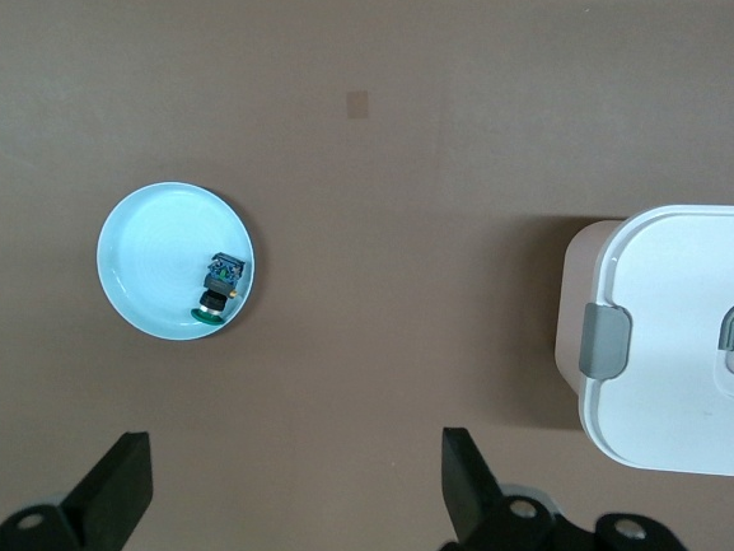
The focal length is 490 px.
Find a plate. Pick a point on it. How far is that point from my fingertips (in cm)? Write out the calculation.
Where the fingertips would meet: pixel (299, 438), depth ≈ 16.4 cm
Plate: pixel (162, 237), depth ≈ 58.3 cm
Forward = object depth - fingertip depth = 58.3 - 16.4 = 41.9 cm
Right of the fingertips ≈ -18.9 cm
Down from the fingertips ≈ -8.0 cm
Distance = √(forward² + right² + down²) = √(41.9² + (-18.9)² + (-8.0)²) = 46.7 cm
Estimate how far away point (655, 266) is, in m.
0.409
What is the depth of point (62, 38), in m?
0.562
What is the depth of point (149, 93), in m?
0.565
